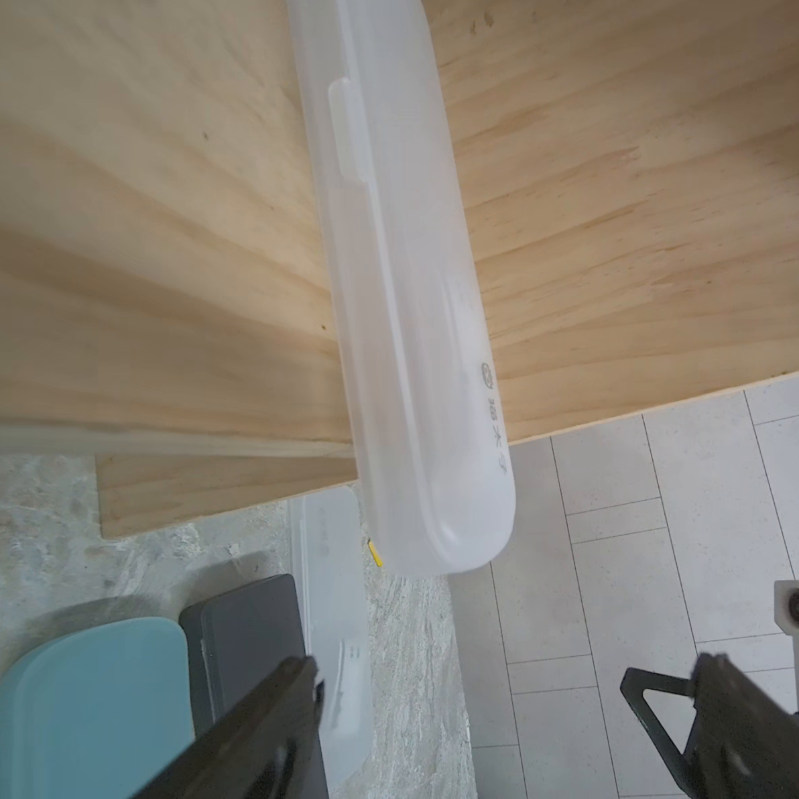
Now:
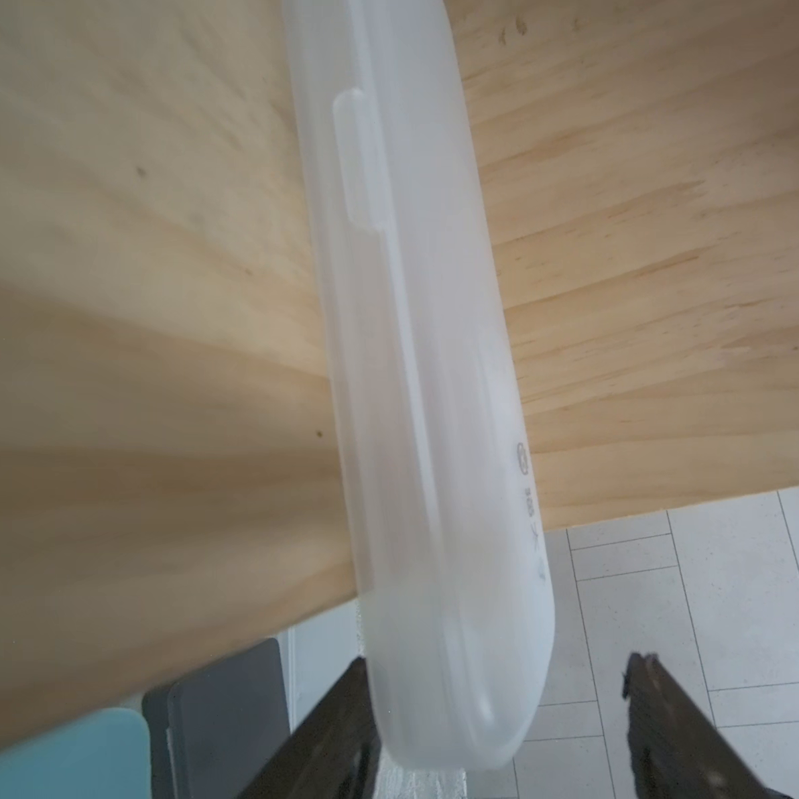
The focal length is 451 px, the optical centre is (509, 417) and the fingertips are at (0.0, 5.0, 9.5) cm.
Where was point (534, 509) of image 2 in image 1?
[497, 416]
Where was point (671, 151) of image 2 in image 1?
[611, 123]
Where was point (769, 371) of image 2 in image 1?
[687, 301]
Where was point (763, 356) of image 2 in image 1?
[683, 290]
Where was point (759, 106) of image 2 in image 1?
[681, 83]
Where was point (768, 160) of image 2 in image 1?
[688, 128]
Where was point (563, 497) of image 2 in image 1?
[525, 413]
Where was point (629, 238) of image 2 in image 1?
[578, 197]
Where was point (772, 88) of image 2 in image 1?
[691, 68]
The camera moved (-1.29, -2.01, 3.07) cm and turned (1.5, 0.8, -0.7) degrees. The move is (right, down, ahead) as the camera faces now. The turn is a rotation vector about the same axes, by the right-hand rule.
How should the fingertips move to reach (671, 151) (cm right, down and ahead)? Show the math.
In image 1: (611, 123)
Lens distortion: small
Without the rotation = (611, 123) rotated by (-1.5, -0.8, 0.7) degrees = (606, 142)
Shift in x = 606 − 671 = -65 px
Pixels from centre = 606 − 509 = 97 px
Depth = (focal length × move right − pixels from centre × move ahead) ÷ shift = (451 × (-1.29) − 97 × 3.07) ÷ (-65) = (-581.79 − 297.79) ÷ (-65) = -879.58 ÷ (-65) = 13.5 cm
Right of the camera ≈ 4.9 cm
Down from the camera ≈ -7.5 cm
From the fingertips = (right, down, depth) − fingertips = (4.9, -7.5, 13.5) − (0.0, 5.0, 9.5) = (4.9, -12.5, 4.0) cm
Would the fingertips close on that exact spot? no
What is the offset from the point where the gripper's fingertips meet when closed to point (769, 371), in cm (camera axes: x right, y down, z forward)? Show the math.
In image 1: (687, 301)
Lens distortion: small
Without the rotation = (687, 301) rotated by (-1.5, -0.8, 0.7) degrees = (680, 316)
Shift in x = 680 − 769 = -89 px
Pixels from centre = 680 − 509 = 171 px
Depth = (focal length × move right − pixels from centre × move ahead) ÷ shift = (451 × (-1.29) − 171 × 3.07) ÷ (-89) = (-581.79 − 524.97) ÷ (-89) = -1106.76 ÷ (-89) = 12.4 cm
Right of the camera = (x − centre x) × depth ÷ focal length = (769 − 509) × 12.4 ÷ 451 = 7.1 cm
Down from the camera = (y − centre y) × depth ÷ focal length = (371 − 417) × 12.4 ÷ 451 = -1.3 cm
From the fingertips = (right, down, depth) − fingertips = (7.1, -1.3, 12.4) − (0.0, 5.0, 9.5) = (7.1, -6.3, 2.9) cm
Would the fingertips close on that exact spot? no
